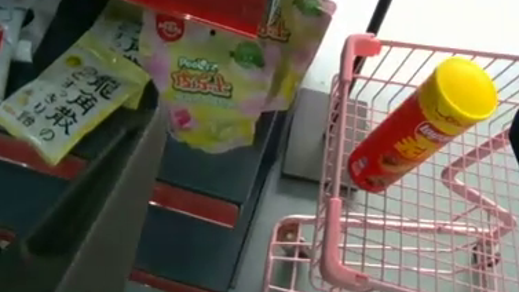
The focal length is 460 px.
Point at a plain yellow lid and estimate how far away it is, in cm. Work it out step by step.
Location: (465, 86)
Endpoints: (442, 62), (490, 115)
Size in pixels = √((490 − 442)² + (115 − 62)²) = 72 px
Actual size ≈ 6.6 cm
Distance from the camera = focal length × actual size / size in pixels = 460 × 6.6 / 72 = 42.2 cm
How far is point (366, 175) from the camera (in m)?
0.564
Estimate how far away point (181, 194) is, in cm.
65.6
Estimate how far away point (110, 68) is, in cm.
69.2
